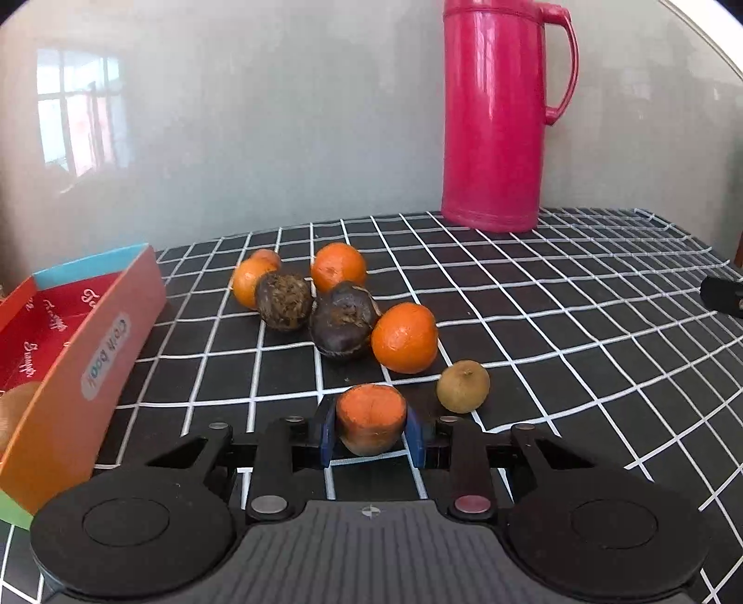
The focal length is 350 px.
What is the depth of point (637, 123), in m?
0.44
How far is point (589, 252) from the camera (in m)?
0.35
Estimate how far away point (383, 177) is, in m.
0.45
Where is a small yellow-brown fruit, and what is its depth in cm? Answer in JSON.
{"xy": [463, 387], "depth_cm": 16.3}
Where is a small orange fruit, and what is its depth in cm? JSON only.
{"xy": [371, 416], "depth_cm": 13.5}
